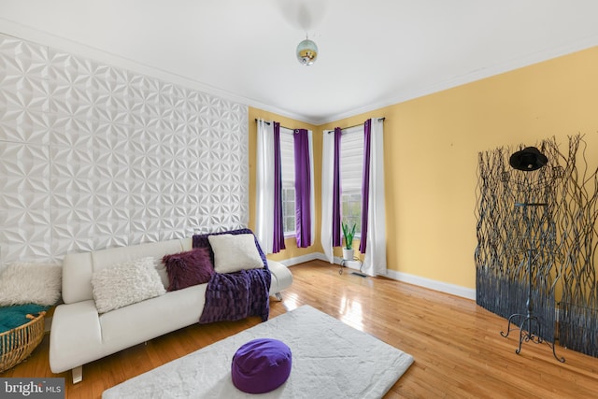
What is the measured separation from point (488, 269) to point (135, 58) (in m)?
4.64

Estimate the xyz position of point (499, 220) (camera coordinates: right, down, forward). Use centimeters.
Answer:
(227, 24, 273)

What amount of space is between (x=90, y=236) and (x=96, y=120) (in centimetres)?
123

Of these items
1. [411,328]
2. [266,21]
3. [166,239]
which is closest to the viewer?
[266,21]

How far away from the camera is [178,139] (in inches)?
123

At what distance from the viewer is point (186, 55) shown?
2.62 metres

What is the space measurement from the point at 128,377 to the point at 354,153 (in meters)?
3.99

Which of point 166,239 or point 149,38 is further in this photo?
point 166,239

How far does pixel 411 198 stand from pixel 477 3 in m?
2.31

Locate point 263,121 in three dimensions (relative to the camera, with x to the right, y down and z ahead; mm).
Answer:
(-577, -1292, 3975)

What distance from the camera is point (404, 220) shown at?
368cm

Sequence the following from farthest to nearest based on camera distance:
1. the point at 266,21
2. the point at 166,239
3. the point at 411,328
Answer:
the point at 166,239 → the point at 411,328 → the point at 266,21

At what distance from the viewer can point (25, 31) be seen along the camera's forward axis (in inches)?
85.6

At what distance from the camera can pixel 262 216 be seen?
396cm

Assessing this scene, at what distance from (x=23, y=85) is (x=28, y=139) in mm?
499

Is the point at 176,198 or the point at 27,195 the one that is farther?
the point at 176,198

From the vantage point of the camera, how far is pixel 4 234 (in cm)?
213

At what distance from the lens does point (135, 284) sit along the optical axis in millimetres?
2213

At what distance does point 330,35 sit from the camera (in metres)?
2.24

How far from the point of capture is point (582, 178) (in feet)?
7.73

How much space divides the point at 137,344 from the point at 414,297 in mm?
3108

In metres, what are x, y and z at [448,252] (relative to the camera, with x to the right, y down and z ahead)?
(2.01, 0.71, 3.23)

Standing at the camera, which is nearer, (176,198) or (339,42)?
(339,42)
